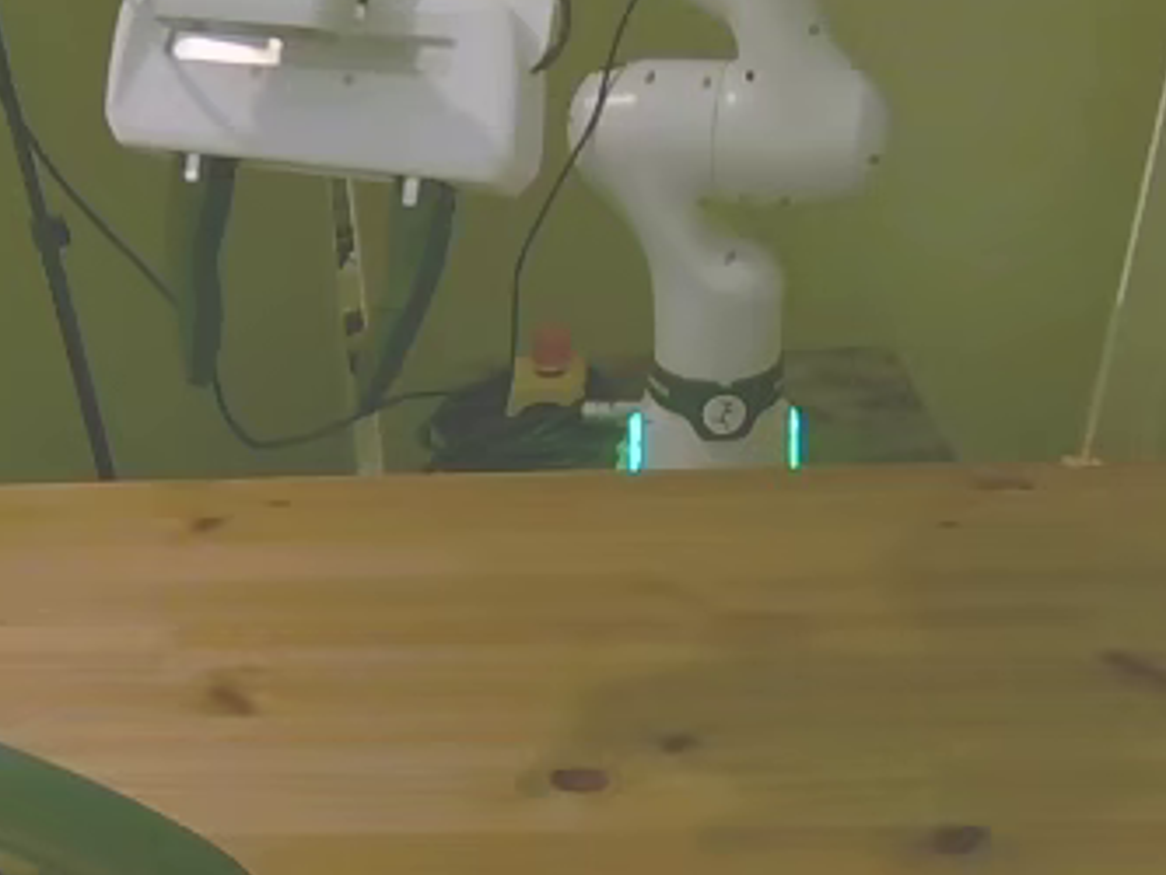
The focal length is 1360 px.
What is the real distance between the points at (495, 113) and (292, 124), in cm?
9.3
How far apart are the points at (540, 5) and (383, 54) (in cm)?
6.7
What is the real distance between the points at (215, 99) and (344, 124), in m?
0.065
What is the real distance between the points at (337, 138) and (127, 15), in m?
0.117
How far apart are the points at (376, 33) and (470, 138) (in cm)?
6.4
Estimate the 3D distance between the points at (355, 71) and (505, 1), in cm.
7.0
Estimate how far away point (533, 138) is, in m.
0.554
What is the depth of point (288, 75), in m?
0.569
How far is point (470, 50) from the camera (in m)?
0.538
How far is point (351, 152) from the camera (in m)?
0.562
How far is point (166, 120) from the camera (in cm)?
59.4
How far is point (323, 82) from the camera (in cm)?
56.4
